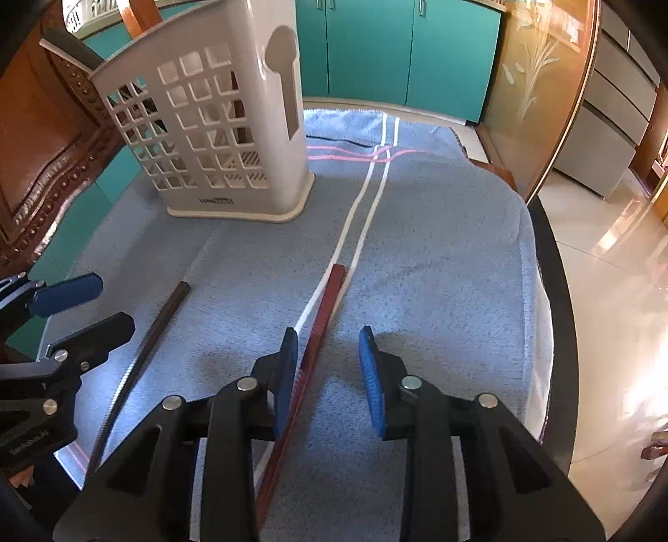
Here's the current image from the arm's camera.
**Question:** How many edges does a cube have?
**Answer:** Twelve edges.

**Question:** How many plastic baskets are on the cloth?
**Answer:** Just one.

**Question:** The spot at pixel (239, 299) is how far from the reddish chopstick at (317, 334)?
**Answer:** 54 mm.

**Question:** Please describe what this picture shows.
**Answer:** Black gripper jaws reach over a cloth-covered surface holding two thin sticks and a pale plastic basket, with cupboards and a shiny tiled floor behind.

**Question:** Distance of the spot at pixel (239, 299) from camera < 300 mm?
**Answer:** Yep.

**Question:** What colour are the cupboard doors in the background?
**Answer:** The cupboard doors are teal green.

**Question:** Tell me the distance from the camera to the reddish chopstick at (317, 334).
**Answer:** 136 mm.

